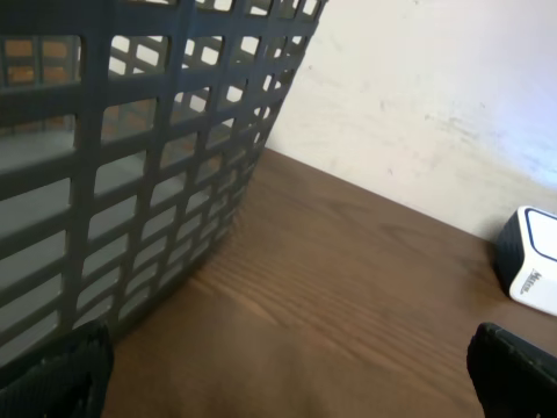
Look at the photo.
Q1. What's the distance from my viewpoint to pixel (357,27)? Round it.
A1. 52 centimeters

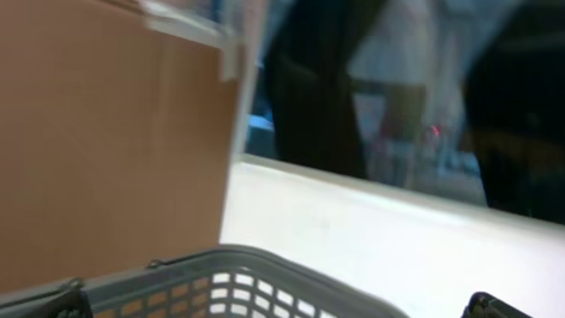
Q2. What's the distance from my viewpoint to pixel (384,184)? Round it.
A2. 74 centimeters

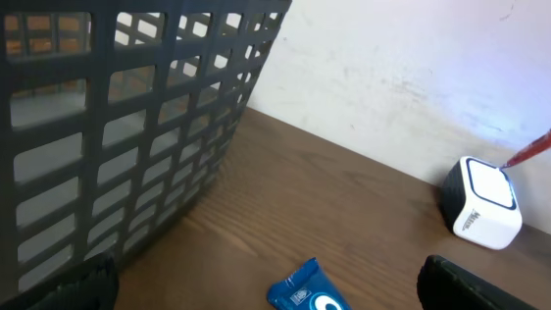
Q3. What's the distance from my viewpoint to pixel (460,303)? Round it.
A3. 8 centimeters

